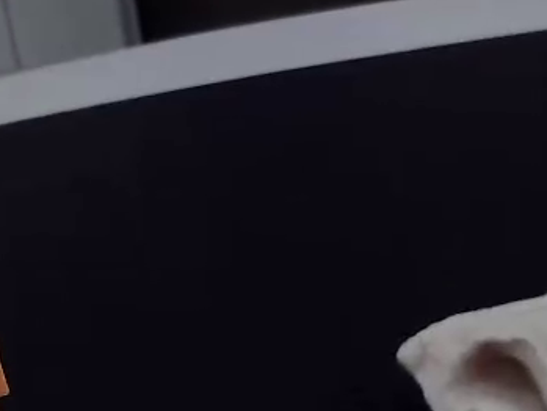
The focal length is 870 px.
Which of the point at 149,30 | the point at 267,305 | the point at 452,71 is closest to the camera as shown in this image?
the point at 267,305

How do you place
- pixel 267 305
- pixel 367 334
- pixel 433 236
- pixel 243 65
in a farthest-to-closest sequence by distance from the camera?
pixel 243 65 > pixel 433 236 > pixel 267 305 > pixel 367 334

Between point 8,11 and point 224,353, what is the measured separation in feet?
10.801

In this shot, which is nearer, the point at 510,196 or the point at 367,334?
the point at 367,334

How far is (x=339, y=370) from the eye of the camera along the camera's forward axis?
0.439 m

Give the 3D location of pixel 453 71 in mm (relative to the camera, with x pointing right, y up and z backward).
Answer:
(172, 128, -808)

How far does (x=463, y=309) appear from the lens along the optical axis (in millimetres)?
471

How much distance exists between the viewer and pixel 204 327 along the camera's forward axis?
1.612 ft

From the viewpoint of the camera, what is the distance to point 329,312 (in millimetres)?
487

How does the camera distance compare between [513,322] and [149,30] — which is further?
[149,30]

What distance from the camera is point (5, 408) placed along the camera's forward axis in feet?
1.455

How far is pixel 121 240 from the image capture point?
1.962 ft

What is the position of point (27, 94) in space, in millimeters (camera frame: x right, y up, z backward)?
(-296, 130, -987)

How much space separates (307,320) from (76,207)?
0.252 m

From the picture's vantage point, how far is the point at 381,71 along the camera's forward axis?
0.836m

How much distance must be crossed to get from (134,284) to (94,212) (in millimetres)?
119

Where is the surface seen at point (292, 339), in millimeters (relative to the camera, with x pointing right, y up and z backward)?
(10, -73, -469)

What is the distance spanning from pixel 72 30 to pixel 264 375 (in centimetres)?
326.8

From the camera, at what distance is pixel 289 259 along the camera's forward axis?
54.5cm

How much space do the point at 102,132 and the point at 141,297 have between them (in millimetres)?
303

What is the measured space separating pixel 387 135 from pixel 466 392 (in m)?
0.372

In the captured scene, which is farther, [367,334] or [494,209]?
[494,209]

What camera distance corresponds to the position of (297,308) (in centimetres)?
49.6
